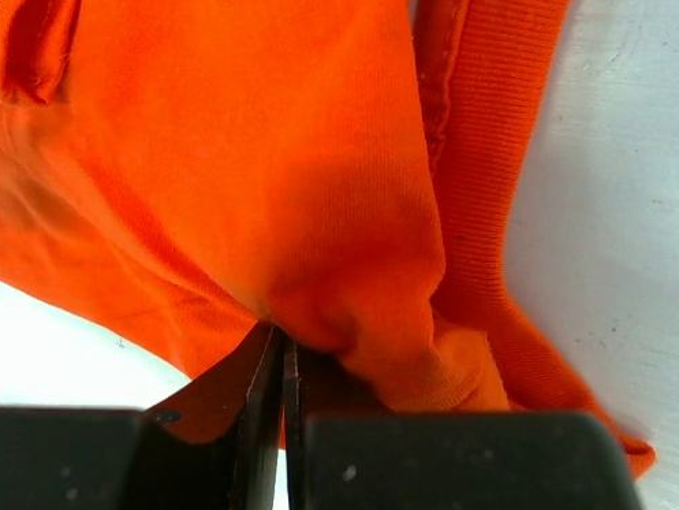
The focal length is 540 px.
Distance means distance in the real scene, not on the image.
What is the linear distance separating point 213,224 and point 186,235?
11 mm

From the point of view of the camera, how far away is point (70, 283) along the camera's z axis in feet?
0.607

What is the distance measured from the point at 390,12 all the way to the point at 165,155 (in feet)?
0.213

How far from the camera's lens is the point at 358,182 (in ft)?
0.315

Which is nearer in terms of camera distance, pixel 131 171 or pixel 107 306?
pixel 131 171

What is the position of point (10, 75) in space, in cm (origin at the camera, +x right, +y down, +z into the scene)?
(-7.7, -4.2, 12.0)

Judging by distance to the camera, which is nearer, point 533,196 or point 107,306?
point 533,196

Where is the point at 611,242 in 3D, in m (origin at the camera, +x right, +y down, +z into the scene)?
(0.051, -0.002, 0.104)

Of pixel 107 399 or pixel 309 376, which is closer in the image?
pixel 309 376

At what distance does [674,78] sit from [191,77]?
9.0cm

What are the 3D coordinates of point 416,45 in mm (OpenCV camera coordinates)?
(14, -38, 98)

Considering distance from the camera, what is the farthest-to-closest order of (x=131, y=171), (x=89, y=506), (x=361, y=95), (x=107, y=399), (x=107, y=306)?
(x=107, y=399), (x=107, y=306), (x=131, y=171), (x=361, y=95), (x=89, y=506)

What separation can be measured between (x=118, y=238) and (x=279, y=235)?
65 mm

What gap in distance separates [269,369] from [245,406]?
0.019 m

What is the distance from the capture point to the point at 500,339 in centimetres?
11.5

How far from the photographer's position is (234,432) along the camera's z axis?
66 millimetres

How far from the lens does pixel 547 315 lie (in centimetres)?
11.6

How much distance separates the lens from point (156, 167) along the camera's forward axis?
0.424 feet

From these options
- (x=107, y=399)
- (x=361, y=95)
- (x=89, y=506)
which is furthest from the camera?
(x=107, y=399)

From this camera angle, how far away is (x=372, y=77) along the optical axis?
9.1cm

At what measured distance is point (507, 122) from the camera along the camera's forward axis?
3.89 inches

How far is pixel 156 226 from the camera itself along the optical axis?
0.447 feet
